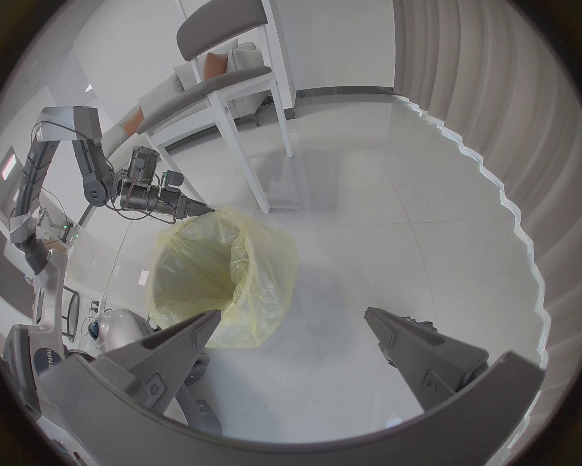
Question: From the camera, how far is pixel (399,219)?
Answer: I'd estimate 0.47 metres.

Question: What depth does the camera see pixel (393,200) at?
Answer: Approximately 0.51 metres.

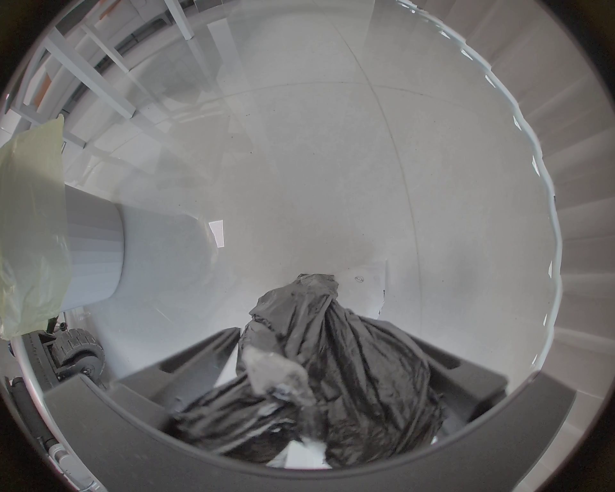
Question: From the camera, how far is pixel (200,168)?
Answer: I'd estimate 0.20 metres.

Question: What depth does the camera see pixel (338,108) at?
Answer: Approximately 0.21 metres.

